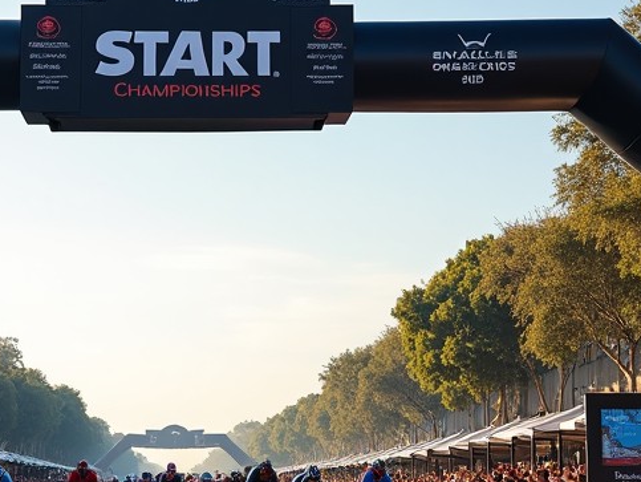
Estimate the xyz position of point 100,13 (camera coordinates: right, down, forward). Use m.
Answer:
(-2.91, -3.01, 18.84)

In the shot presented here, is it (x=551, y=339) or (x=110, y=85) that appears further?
(x=551, y=339)

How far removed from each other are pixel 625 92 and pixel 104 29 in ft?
22.4

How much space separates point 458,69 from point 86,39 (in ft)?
15.8

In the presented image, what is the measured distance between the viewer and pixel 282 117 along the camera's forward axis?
1875cm

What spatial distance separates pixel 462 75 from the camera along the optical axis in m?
18.7

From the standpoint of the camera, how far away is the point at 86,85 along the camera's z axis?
1844cm

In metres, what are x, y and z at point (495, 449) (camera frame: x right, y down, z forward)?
(5.40, 6.46, 44.85)

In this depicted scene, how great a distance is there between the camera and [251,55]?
18845 millimetres

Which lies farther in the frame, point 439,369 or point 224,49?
point 439,369

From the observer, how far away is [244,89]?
18698mm

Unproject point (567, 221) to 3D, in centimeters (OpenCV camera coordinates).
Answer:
(824, -66, 4907)

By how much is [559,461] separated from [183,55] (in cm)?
2078

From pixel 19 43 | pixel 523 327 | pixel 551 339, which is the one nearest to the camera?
pixel 19 43

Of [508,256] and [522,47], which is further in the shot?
[508,256]

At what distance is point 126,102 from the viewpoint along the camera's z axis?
1850cm

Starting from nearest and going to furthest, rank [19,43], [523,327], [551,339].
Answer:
[19,43]
[551,339]
[523,327]

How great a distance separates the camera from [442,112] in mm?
19352

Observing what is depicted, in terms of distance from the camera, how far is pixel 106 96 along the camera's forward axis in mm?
18521

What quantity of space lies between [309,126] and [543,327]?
34.0 meters

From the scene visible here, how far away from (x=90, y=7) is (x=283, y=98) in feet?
9.31

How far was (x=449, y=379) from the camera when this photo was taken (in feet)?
255

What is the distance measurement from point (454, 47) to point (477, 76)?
476 mm
